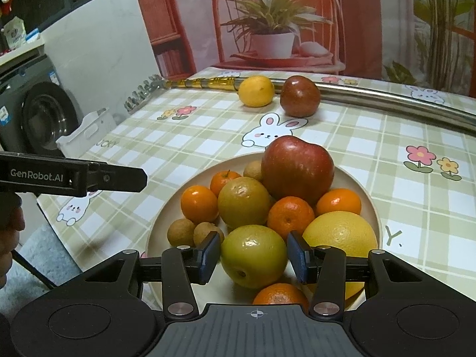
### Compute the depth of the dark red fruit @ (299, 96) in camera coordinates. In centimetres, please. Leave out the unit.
33.4

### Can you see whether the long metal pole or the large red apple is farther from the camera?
long metal pole

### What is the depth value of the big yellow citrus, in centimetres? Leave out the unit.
14.3

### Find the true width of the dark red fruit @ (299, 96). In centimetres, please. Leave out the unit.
5.9

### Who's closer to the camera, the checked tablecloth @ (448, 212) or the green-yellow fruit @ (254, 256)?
green-yellow fruit

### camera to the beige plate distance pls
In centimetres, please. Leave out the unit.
19.4

